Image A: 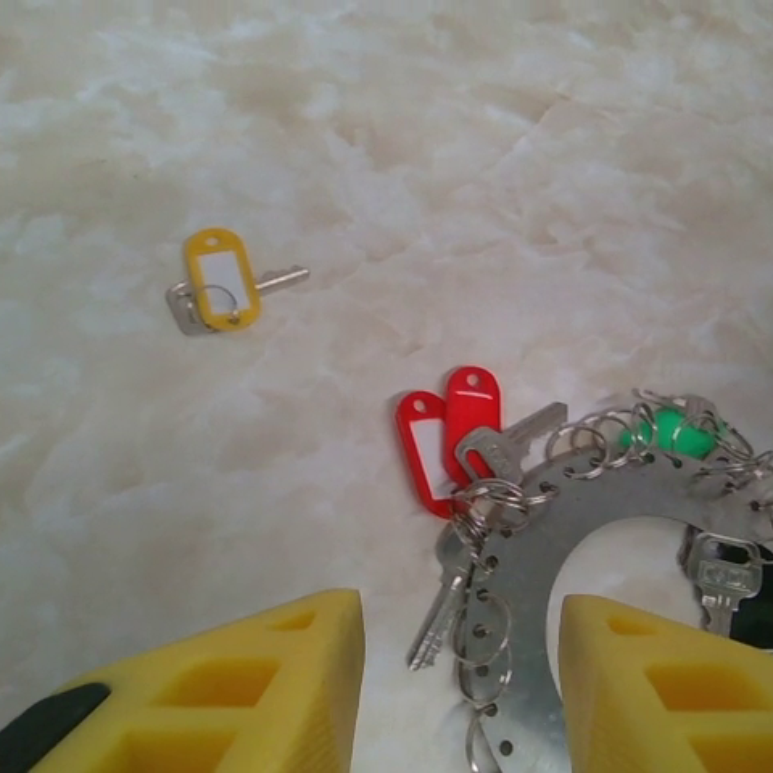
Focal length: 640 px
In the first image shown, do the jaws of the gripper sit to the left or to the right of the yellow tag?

right

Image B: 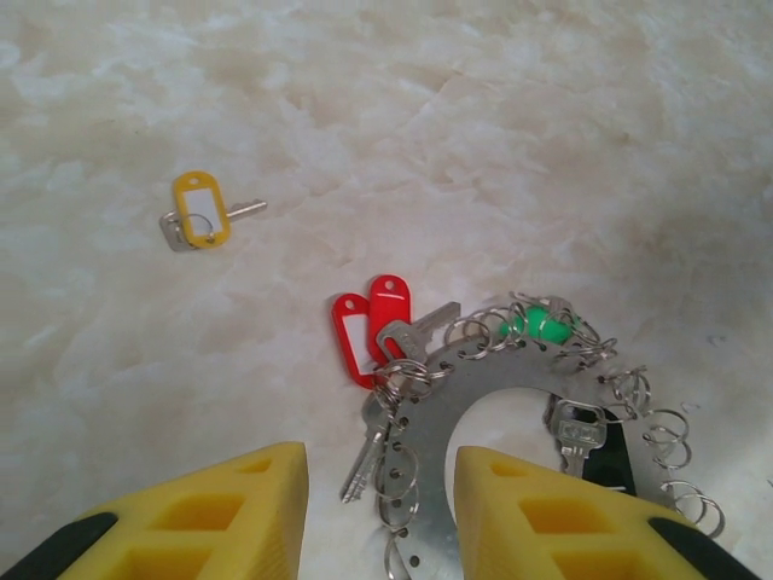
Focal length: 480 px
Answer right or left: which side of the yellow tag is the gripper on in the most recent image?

right

